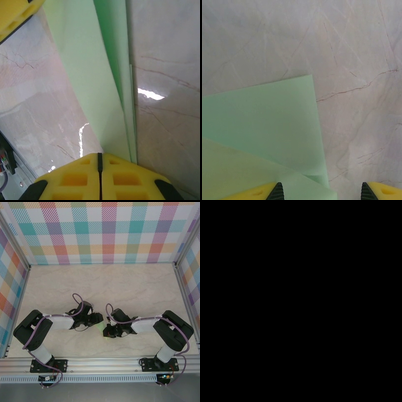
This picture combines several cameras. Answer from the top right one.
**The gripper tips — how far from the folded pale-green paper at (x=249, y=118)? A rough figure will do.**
Approx. 5 centimeters.

